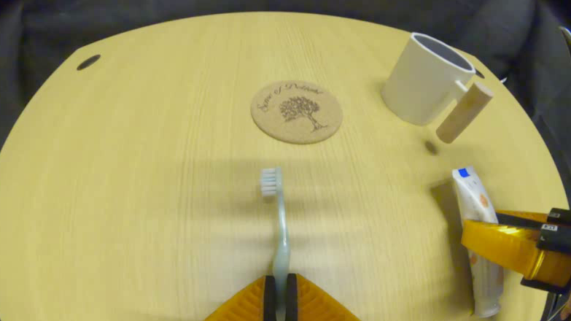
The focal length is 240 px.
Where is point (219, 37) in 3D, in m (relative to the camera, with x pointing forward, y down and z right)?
(0.347, -0.249, -0.113)

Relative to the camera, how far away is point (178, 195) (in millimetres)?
183

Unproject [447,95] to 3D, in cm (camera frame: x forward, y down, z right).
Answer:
(20.2, -8.6, 17.6)

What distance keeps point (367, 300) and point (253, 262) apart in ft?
0.330

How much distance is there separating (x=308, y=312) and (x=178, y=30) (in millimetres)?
543

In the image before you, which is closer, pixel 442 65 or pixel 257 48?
pixel 442 65

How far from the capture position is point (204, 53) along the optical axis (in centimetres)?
31.0

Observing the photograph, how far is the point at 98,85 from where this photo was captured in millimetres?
270

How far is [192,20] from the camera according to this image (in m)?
0.408

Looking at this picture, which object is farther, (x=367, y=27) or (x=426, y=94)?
(x=367, y=27)

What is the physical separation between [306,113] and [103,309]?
0.977 ft

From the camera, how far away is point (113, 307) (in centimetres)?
11.7

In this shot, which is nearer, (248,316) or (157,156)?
(248,316)

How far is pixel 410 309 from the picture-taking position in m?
0.142

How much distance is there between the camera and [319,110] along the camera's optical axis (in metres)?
0.246

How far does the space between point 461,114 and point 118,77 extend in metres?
0.457

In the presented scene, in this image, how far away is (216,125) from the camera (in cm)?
22.7
